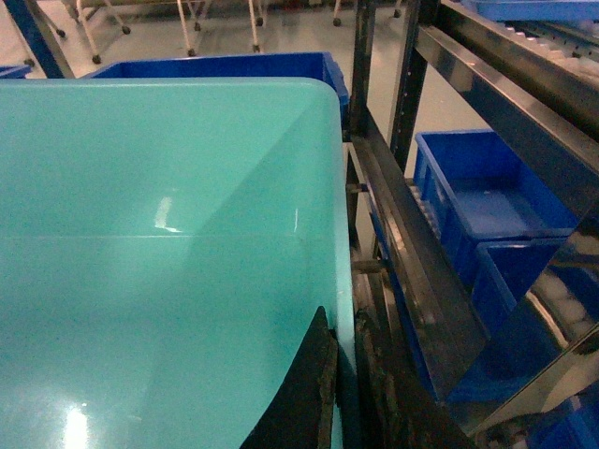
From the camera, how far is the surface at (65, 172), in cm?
18.5cm
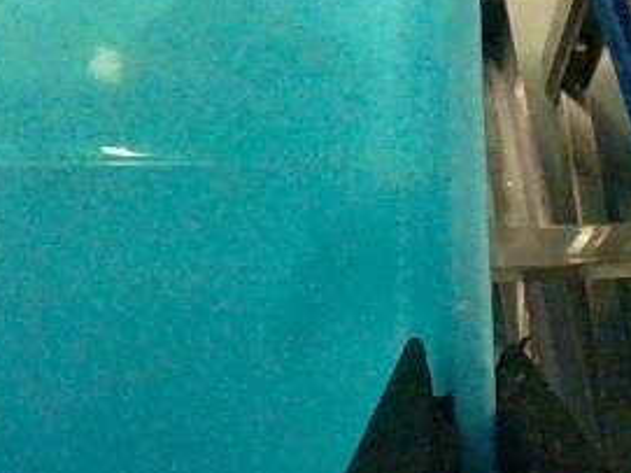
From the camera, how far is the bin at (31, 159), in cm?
23.3cm
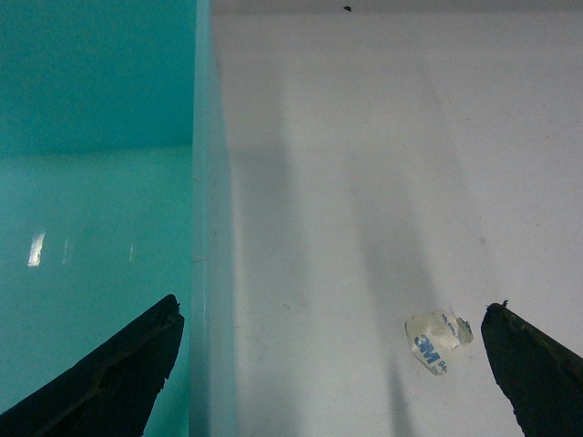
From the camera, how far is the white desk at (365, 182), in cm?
20.9cm
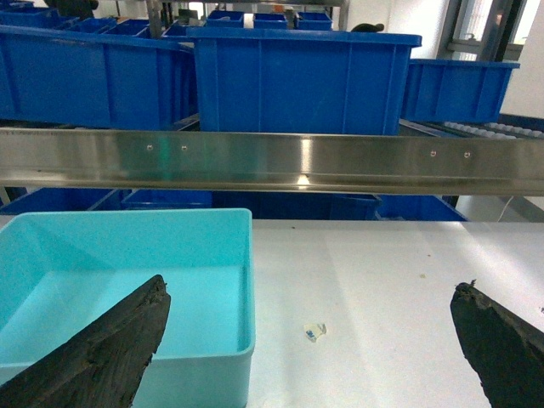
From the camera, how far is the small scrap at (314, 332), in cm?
42.1cm
